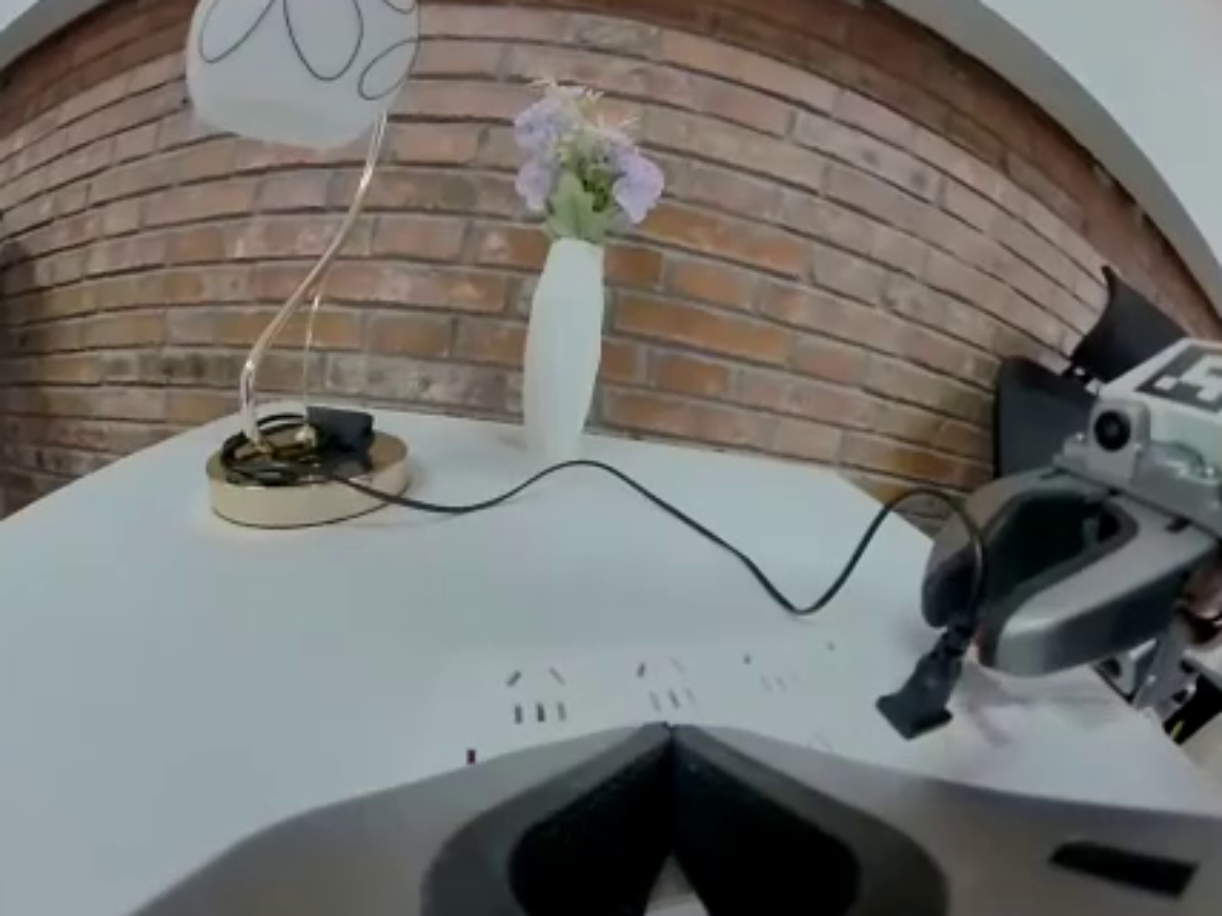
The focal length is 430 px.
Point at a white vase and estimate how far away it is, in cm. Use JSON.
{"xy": [568, 339], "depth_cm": 38.8}
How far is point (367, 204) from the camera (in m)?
0.40
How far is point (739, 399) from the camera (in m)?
0.58
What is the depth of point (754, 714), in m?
0.17
